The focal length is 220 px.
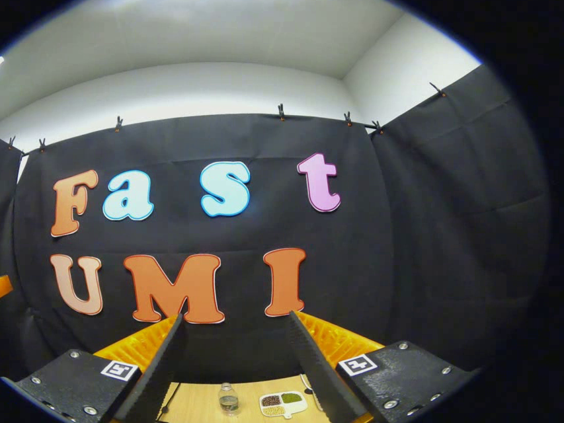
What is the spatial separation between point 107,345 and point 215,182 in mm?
930

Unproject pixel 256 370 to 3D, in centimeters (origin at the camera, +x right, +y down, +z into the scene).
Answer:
(-5.1, 73.2, 63.1)

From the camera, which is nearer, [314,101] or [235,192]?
[235,192]

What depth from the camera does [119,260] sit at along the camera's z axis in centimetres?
55.6

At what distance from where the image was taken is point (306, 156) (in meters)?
0.811

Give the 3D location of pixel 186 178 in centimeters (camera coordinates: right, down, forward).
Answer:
(-32.8, -13.4, 67.2)

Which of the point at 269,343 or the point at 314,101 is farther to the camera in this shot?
the point at 314,101

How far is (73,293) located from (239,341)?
28.50 inches

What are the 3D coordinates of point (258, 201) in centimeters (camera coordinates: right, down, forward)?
(-7.8, -4.0, 72.0)

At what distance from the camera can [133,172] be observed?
631 mm

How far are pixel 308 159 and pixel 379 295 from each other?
2.391 ft

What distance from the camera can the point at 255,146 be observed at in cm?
75.6

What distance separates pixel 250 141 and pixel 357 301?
848mm

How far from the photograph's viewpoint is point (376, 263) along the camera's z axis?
82.5 cm

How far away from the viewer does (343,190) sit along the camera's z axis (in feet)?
2.794

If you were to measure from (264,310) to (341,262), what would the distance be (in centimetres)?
36.1

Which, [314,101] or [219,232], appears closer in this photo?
[219,232]

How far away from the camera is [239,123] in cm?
76.3

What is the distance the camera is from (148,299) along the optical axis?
55.9 cm

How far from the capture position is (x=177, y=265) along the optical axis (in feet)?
1.994

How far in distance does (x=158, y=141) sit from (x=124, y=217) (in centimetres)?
36.6
